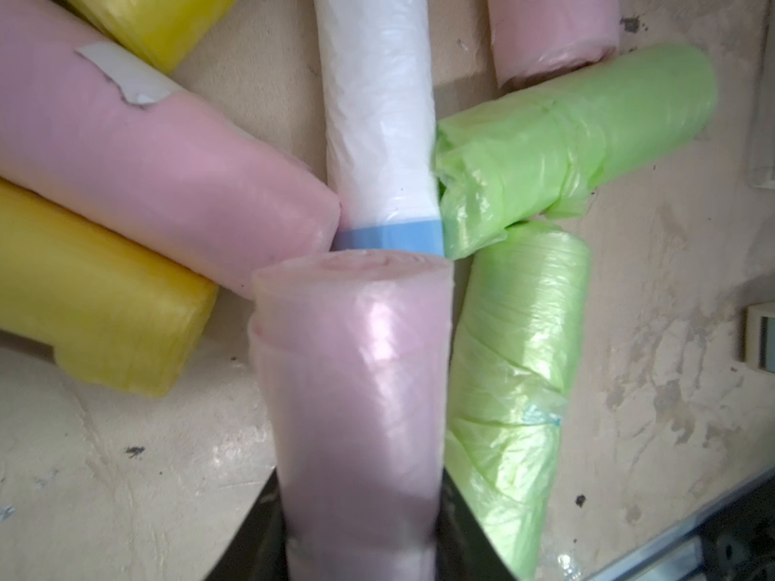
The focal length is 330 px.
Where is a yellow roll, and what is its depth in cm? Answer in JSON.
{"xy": [25, 279], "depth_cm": 9.0}
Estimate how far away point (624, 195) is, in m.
0.192
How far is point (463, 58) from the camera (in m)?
0.157
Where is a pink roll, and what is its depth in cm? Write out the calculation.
Pixel: (86, 128)
Opposite edges: (76, 211), (148, 66)
Apparent size = sqrt((148 - 76)**2 + (211 - 66)**2) = 162 px
Physical size ~ 4.6 cm
Distance from the camera = focal length * physical size / apparent size = 330 * 4.6 / 162 = 9.4 cm
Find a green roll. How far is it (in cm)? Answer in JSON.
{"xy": [526, 152], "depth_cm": 11.8}
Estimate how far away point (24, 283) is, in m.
0.090
